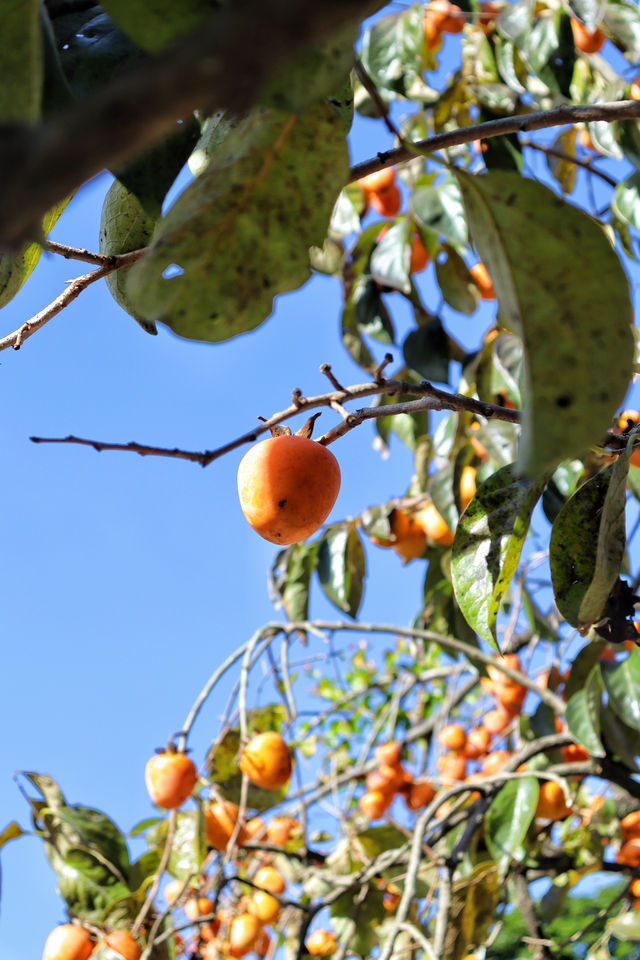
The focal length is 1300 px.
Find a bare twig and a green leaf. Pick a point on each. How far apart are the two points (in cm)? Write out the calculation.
Bare twig: at (310, 402), depth ≈ 68.8 cm
Green leaf: at (553, 311), depth ≈ 51.3 cm
Offset across the image ≈ 10.1 cm
Depth offset = 68.8 - 51.3 = 17.5 cm
Distance = sqrt(offset across the image^2 + depth offset^2) = sqrt(10.1^2 + 17.5^2) = 20.2 cm
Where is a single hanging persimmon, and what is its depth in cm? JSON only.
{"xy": [288, 486], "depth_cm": 71.1}
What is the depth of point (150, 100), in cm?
34.5
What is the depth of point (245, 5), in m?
0.347
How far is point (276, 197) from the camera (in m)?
0.579
